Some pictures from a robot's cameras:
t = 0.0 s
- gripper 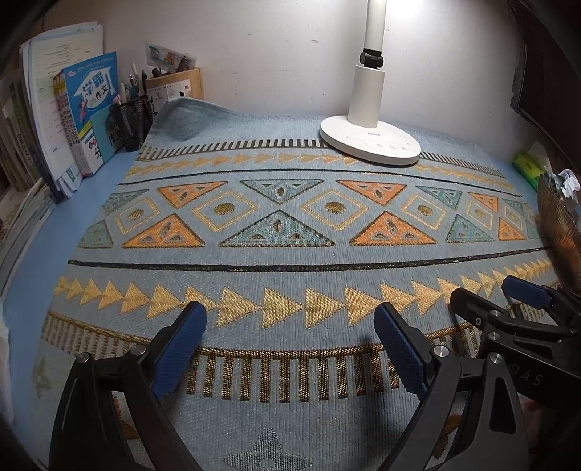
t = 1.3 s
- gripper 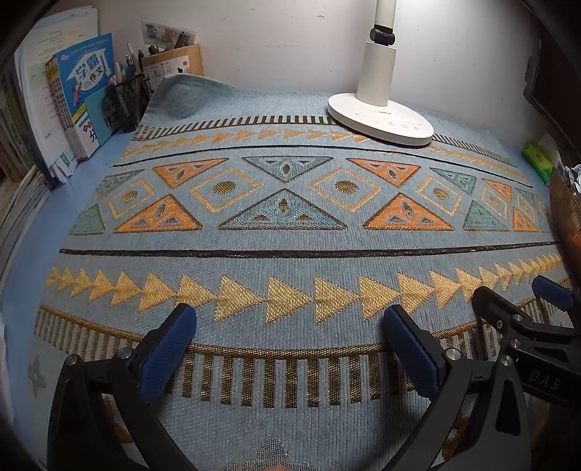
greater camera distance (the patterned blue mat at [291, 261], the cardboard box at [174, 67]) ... cardboard box
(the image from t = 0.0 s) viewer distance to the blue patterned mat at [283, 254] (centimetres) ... 16.1
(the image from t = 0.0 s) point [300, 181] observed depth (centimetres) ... 22.1
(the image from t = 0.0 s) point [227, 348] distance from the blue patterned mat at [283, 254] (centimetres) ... 7.6
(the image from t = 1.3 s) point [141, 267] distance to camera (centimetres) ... 12.7
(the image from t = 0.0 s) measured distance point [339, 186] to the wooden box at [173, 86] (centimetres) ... 27.7
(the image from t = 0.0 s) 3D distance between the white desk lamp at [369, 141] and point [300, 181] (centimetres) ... 13.0
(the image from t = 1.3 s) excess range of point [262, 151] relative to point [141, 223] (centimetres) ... 5.3
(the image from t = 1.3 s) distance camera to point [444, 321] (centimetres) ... 10.5
